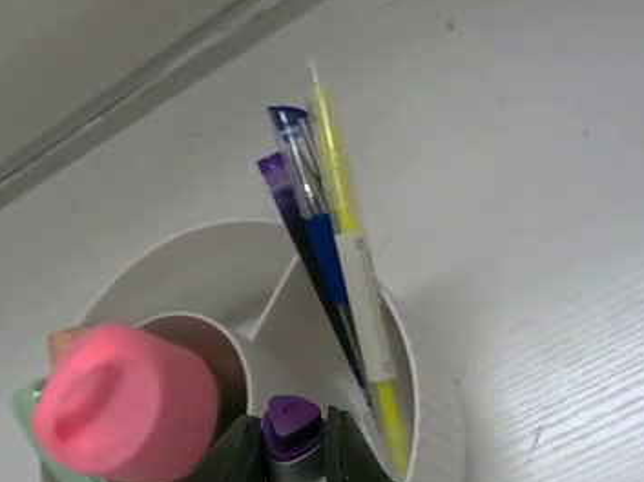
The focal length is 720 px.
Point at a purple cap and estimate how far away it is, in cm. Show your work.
Pixel: (292, 420)
Edge pixels: (293, 397), (293, 457)
Apparent span = 457 - 397 = 60 px
Real span: about 1.2 cm
Depth = focal length * real span / apparent span = 720 * 1.2 / 60 = 14.4 cm
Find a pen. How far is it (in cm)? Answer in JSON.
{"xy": [280, 194], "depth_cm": 22.7}
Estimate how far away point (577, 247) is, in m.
0.305
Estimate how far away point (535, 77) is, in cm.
33.6
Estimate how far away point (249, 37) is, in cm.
42.0
